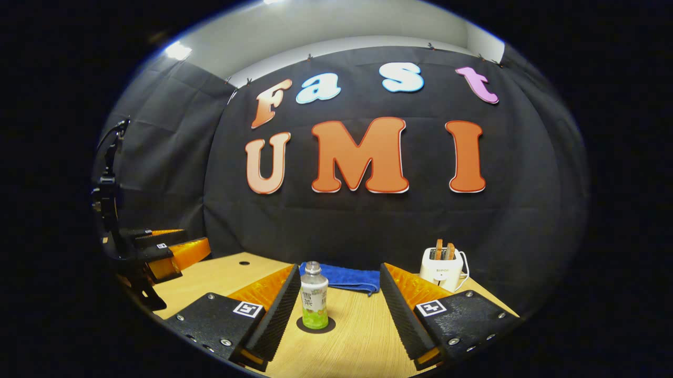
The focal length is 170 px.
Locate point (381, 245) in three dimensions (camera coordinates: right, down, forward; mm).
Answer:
(161, 223, 585)

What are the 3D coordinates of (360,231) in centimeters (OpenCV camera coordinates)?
(8.5, 16.3, 60.9)

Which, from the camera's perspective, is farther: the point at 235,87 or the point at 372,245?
the point at 235,87

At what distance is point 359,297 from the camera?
42.7cm

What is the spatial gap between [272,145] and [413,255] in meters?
0.833

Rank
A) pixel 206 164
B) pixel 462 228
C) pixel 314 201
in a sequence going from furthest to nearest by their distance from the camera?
pixel 206 164 > pixel 314 201 > pixel 462 228

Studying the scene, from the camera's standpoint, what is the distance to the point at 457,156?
1.599 ft

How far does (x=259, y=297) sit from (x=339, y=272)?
550 millimetres

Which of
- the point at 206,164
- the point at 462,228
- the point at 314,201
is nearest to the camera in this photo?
the point at 462,228

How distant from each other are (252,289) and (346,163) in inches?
22.87

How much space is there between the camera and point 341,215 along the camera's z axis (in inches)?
24.91

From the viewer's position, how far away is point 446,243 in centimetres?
50.3

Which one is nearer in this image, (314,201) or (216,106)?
(314,201)

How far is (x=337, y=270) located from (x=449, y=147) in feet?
2.190

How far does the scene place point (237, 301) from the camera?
0.064m

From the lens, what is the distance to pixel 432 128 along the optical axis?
0.520 meters

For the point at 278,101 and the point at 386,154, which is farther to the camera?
the point at 278,101

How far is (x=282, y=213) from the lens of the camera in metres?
0.717

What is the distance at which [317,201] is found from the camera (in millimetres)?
667

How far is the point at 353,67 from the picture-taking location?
25.83 inches

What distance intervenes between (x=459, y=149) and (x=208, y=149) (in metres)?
1.445

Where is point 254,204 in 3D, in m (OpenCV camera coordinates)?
(-0.426, 0.065, 0.782)

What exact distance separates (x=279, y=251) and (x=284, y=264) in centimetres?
7.4
